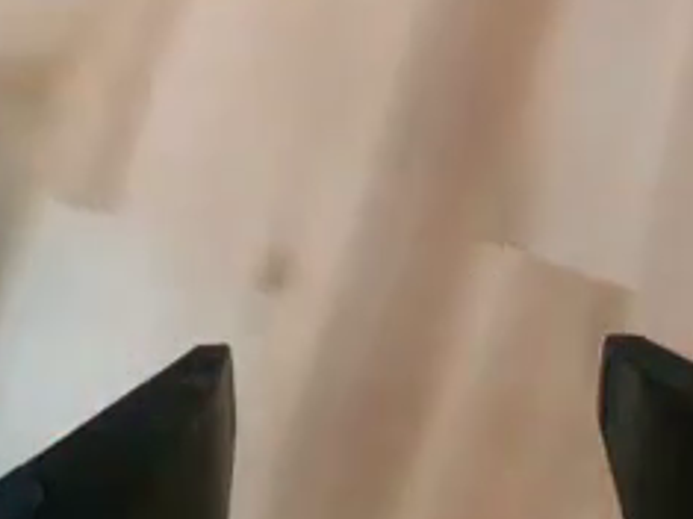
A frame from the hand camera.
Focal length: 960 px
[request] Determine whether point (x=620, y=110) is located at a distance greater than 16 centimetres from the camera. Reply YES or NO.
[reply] YES
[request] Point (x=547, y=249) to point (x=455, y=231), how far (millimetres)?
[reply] 27
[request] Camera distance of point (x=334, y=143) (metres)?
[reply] 0.284
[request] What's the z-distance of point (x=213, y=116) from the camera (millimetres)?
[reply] 283
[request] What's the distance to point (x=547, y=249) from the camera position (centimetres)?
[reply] 28.4
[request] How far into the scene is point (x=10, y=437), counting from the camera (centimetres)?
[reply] 27.1
